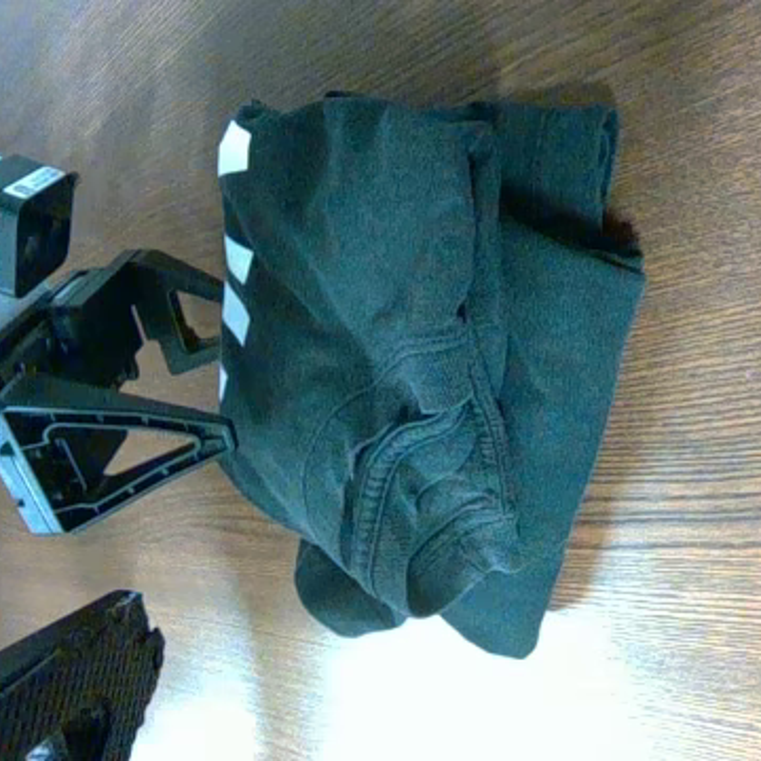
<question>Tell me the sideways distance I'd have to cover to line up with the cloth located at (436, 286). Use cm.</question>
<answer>1.2 centimetres to the left.</answer>
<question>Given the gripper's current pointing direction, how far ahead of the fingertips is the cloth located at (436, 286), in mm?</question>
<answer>146 millimetres.</answer>
